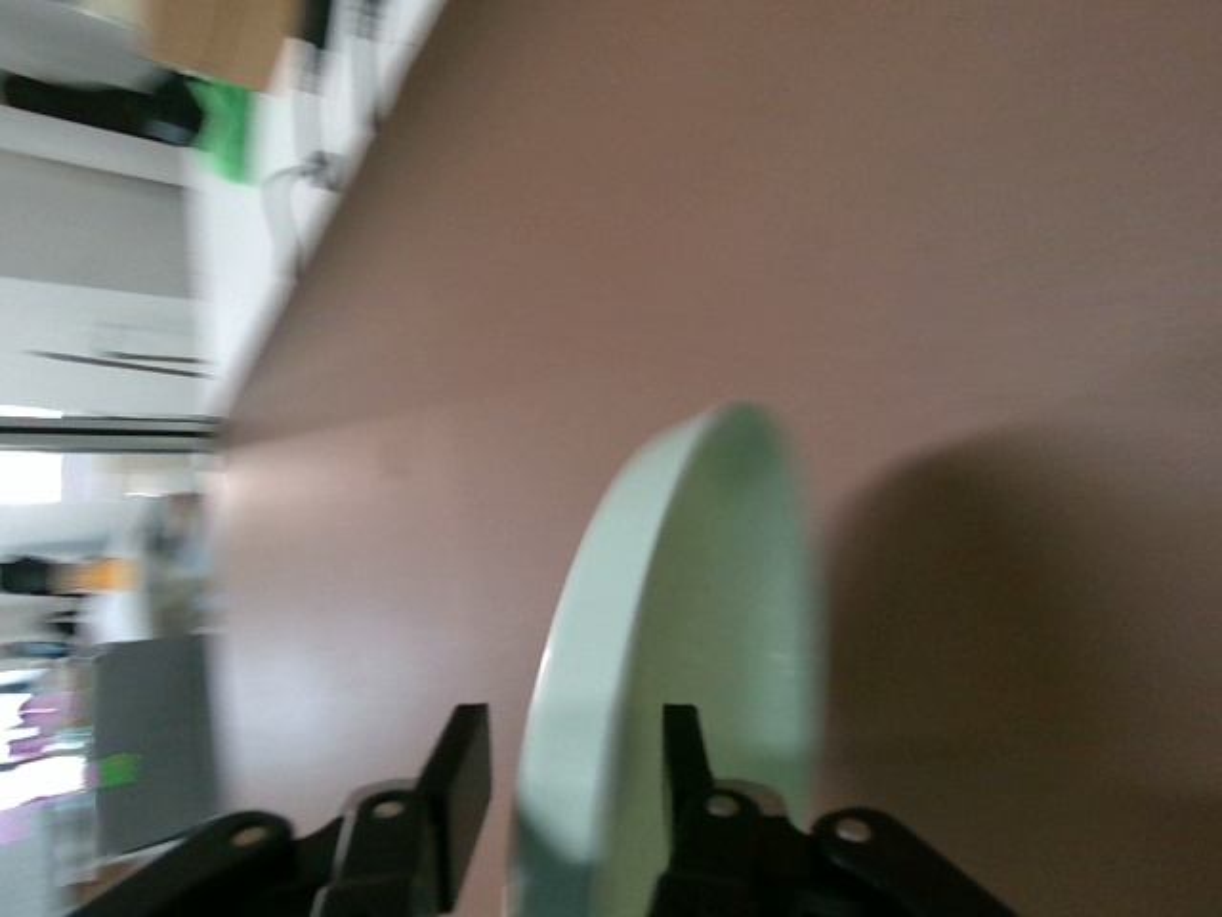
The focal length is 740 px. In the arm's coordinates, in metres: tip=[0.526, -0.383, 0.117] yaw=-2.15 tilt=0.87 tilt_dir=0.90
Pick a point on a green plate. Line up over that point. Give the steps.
Green plate: pixel (707, 595)
Going straight down, the gripper lands at: (878, 642)
Error right in the picture: about -0.018 m
Error up in the picture: about 0.023 m
Picture right, in the arm's axes = (cos(yaw), sin(yaw)) = (cos(-2.15), sin(-2.15)) = (-0.547, -0.837)
Picture up, in the arm's axes = (-sin(yaw), cos(yaw)) = (0.837, -0.547)
Move = error right * picture right + error up * picture up = -0.018 * (-0.547, -0.837) + 0.023 * (0.837, -0.547) = (0.029, 0.002) m
New position = tip + move = (0.526, -0.383) + (0.029, 0.002) = (0.555, -0.381) m
Distance to move = sqrt(0.029^2 + 0.002^2) = 0.029 m
Lined up to begin with (within 0.02 m)? 0.029 >= 0.02, so no
